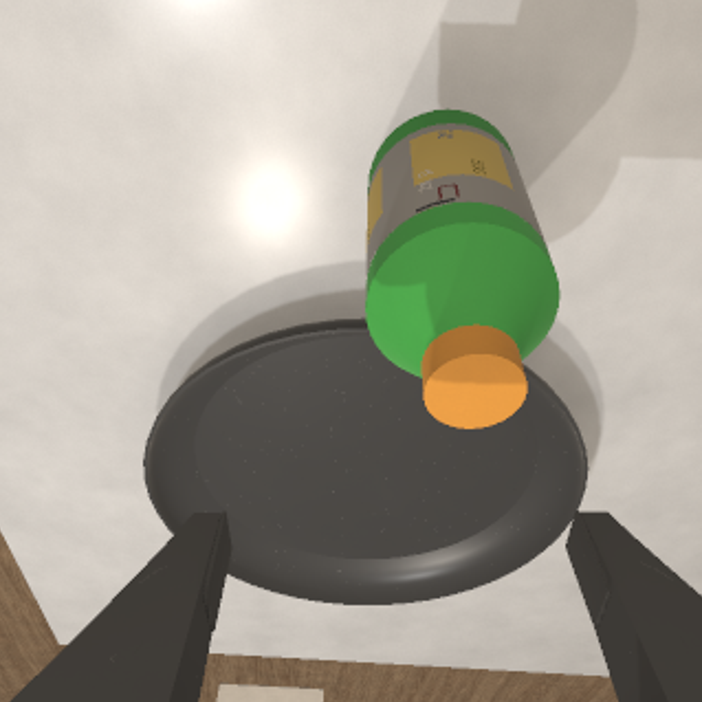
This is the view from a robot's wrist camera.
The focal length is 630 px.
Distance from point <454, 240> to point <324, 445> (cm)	21.7
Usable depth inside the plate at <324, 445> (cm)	2.5
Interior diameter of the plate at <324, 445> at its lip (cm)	26.0
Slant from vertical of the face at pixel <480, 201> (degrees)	0
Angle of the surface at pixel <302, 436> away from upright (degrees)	90
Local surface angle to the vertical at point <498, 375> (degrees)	90
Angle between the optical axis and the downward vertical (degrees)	40
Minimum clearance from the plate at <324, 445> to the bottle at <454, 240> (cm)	2.3
